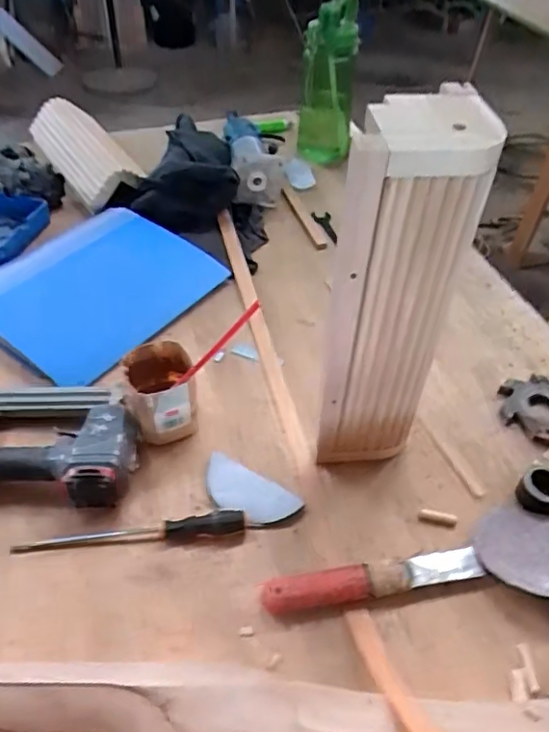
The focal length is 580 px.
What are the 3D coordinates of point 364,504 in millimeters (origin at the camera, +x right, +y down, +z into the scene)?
(98, 151, 629)

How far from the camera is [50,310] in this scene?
0.89 metres

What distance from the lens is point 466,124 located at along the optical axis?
43.3 centimetres

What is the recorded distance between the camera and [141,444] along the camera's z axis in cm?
65.7

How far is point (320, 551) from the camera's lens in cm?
58.7

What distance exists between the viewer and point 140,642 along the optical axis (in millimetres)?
529

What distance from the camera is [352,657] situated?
0.51 m

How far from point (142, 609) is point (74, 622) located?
61mm

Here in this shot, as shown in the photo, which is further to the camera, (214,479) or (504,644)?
(214,479)

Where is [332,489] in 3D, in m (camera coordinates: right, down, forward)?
(0.065, 0.138, 0.642)

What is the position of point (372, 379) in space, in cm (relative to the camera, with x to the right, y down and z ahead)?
(9.7, 1.4, 57.4)

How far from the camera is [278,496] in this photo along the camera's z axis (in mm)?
617

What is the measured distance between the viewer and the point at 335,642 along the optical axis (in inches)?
20.66

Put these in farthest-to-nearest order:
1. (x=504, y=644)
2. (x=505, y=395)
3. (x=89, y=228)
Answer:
(x=89, y=228) > (x=505, y=395) > (x=504, y=644)

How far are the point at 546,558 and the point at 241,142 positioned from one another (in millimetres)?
798

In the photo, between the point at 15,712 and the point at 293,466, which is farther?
the point at 293,466

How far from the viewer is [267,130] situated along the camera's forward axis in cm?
118.1

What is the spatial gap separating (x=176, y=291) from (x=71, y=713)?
56.7 cm

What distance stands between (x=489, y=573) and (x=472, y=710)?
129 millimetres

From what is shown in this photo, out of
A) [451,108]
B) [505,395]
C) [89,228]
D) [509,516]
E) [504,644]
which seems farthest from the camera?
[89,228]

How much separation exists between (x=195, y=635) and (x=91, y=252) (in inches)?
21.50

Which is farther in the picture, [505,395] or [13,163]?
[13,163]

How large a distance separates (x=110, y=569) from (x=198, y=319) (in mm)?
345
